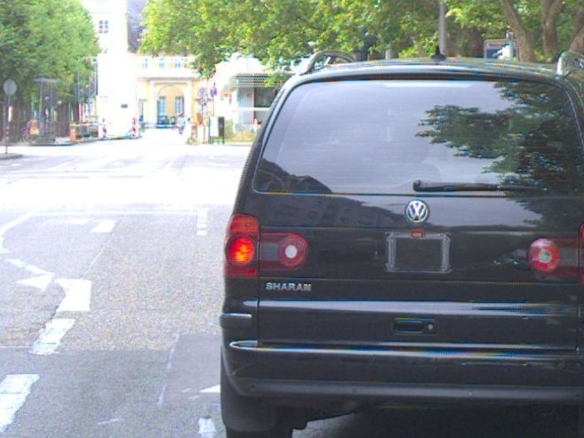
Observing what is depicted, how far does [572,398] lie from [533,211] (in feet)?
2.42

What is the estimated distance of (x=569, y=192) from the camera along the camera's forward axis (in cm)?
1177

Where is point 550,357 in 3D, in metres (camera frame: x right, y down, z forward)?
(1.00, 0.53, 11.82)

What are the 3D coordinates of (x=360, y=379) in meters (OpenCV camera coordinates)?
(0.27, 0.62, 11.90)

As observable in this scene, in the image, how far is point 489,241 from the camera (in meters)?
11.7

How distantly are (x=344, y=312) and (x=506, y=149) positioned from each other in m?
0.90

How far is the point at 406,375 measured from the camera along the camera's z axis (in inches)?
466

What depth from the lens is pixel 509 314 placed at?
11.9m

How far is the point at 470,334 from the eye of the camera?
38.9 feet

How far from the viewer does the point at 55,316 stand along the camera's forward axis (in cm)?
2193

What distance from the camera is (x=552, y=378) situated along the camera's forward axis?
462 inches

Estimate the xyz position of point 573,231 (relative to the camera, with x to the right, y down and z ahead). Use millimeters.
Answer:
(1095, 48, 11852)

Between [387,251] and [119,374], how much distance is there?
586cm

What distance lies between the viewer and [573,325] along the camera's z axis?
467 inches

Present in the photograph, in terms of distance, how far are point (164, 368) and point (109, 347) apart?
1.39 meters

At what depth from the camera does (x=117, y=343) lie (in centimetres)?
1947
